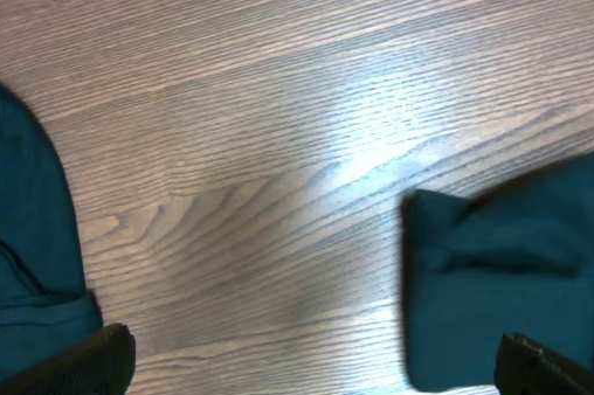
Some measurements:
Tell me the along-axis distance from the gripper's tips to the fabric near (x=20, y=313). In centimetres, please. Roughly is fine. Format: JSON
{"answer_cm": 16}
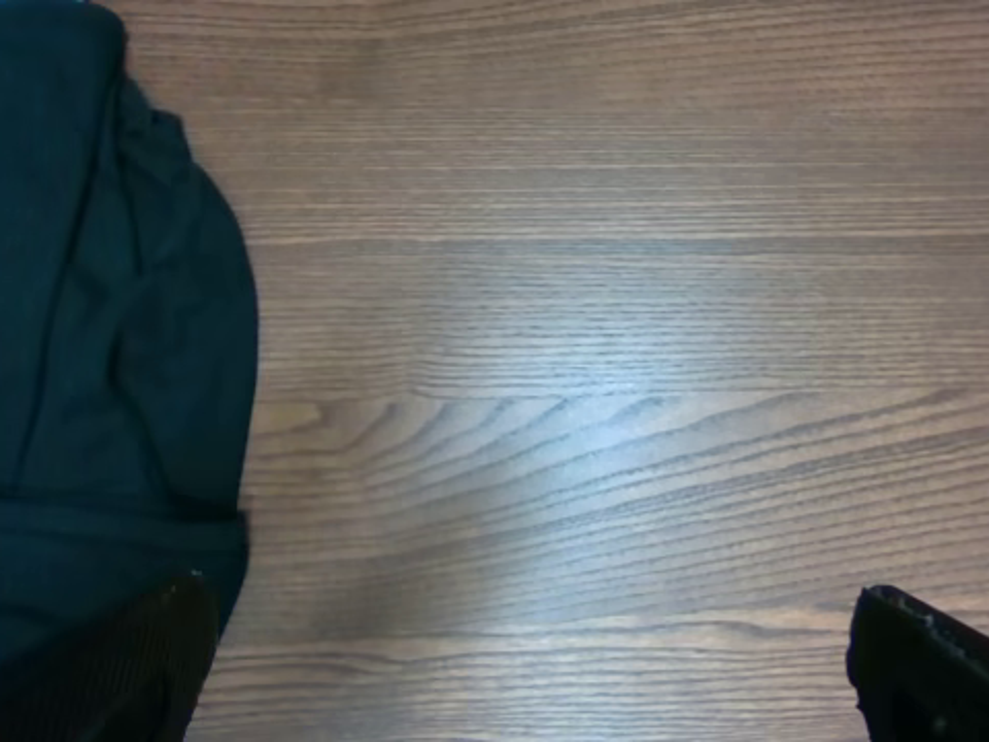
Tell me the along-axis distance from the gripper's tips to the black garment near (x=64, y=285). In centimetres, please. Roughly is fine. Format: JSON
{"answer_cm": 23}
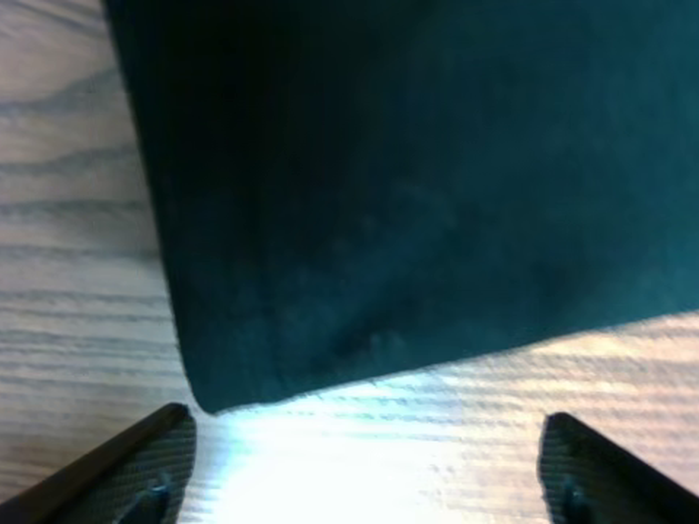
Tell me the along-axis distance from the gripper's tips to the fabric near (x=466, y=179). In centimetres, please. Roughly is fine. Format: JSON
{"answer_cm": 3}
